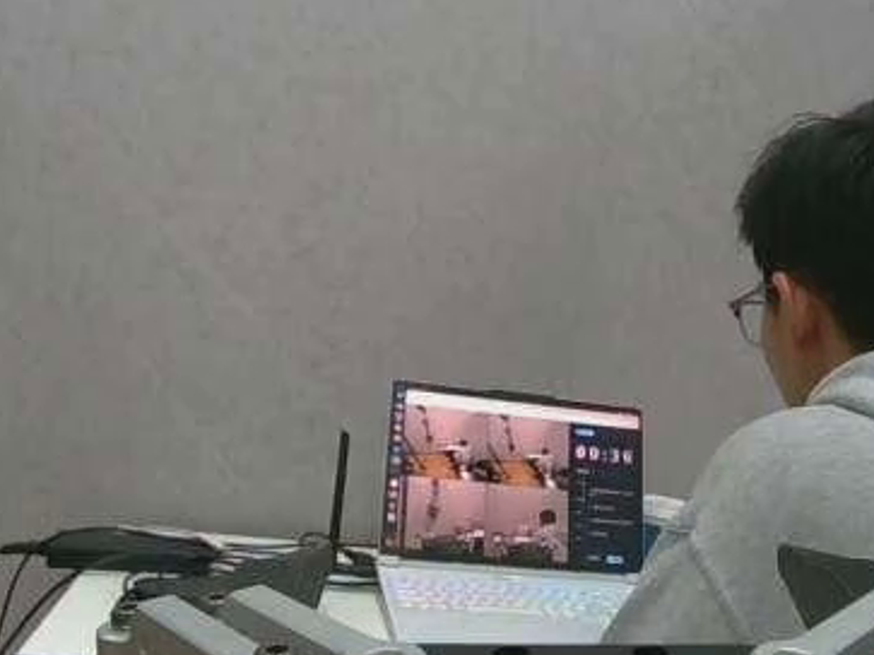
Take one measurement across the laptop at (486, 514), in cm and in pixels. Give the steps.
True size ≈ 33.5 cm
Edge pixels: (384, 510), (641, 522)
Apparent size = sqrt((641 - 384)^2 + (522 - 510)^2) = 257 px
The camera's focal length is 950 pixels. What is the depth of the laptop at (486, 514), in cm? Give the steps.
Distance from the camera = focal length * true size / apparent size = 950 * 33.5 / 257 = 123.8 cm
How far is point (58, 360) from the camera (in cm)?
126.9
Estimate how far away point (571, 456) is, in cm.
123.4
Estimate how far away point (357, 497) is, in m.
1.358
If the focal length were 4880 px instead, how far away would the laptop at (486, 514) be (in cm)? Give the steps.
Distance from the camera = focal length * true size / apparent size = 4880 * 33.5 / 257 = 636.1 cm
